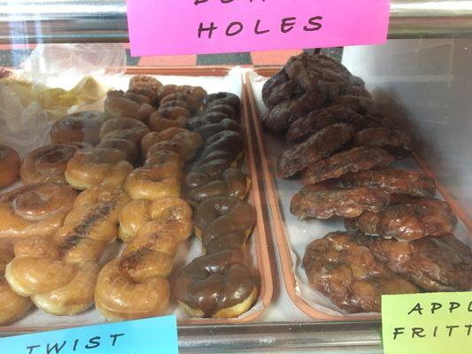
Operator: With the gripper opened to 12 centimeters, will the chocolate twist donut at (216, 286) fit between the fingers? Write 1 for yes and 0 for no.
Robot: 1
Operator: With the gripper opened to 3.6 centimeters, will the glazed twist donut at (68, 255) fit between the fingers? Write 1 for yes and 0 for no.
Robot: 0
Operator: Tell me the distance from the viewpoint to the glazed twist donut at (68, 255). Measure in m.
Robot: ~0.702 meters
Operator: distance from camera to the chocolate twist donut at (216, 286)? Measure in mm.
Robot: ~674 millimeters
